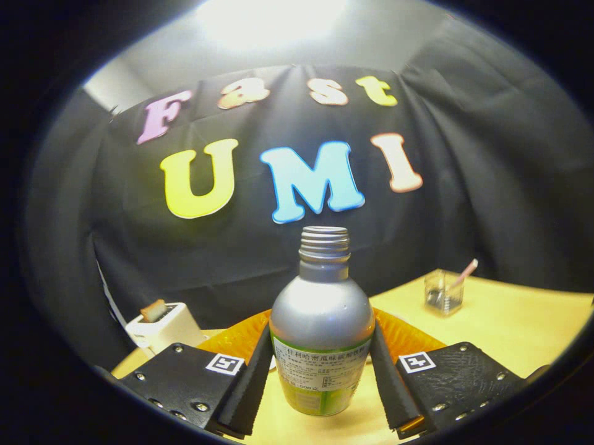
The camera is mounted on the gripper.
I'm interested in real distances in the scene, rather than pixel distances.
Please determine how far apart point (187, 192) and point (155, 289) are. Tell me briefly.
Close to 43.0cm.
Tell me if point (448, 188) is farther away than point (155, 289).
yes
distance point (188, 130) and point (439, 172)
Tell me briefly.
110.2cm
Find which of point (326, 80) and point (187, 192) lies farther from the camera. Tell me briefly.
Point (326, 80) is the more distant one.
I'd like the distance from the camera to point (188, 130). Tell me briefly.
66.7cm, roughly.
